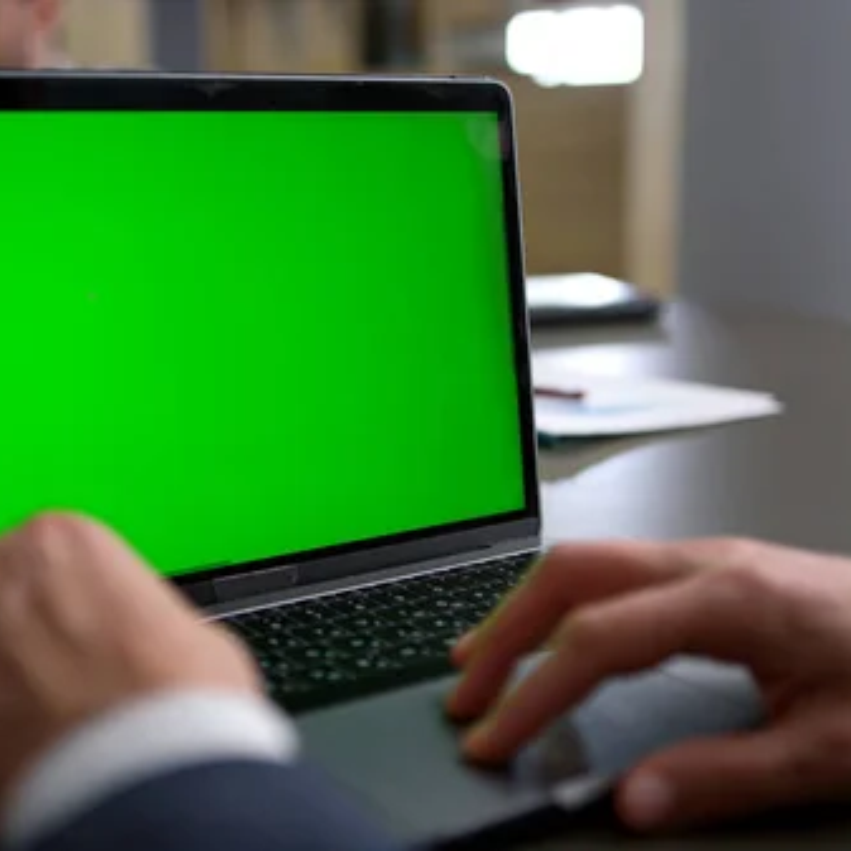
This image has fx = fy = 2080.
The distance between the lens and the laptop keyboard at x=372, y=632 is 32.6 in.
Straight-line distance, the laptop keyboard at x=372, y=632 to the green laptop screen at x=183, y=324: 6.0 in.
